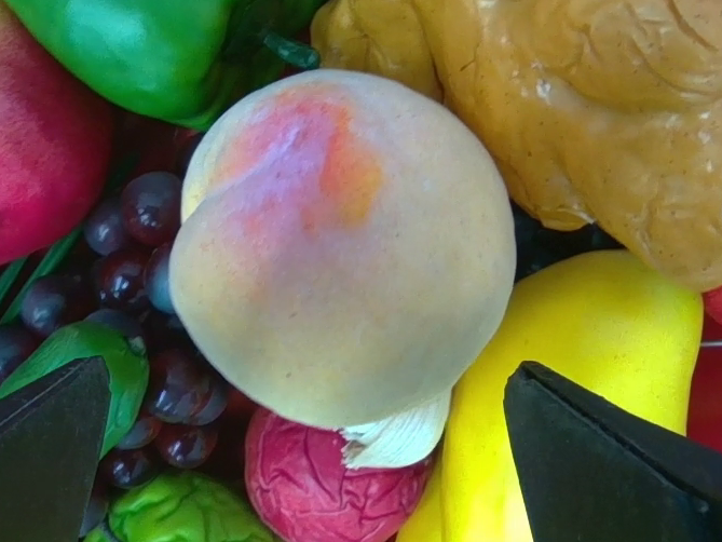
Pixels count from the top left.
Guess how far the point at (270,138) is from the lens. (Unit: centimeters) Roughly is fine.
12 centimeters from the camera.

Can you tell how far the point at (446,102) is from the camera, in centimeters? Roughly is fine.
That's 17 centimeters.

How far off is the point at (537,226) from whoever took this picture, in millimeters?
Around 190 millimeters.

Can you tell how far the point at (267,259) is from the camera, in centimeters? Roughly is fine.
Somewhere near 12 centimeters.

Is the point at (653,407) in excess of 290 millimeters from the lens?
No.

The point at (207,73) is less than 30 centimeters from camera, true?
Yes.

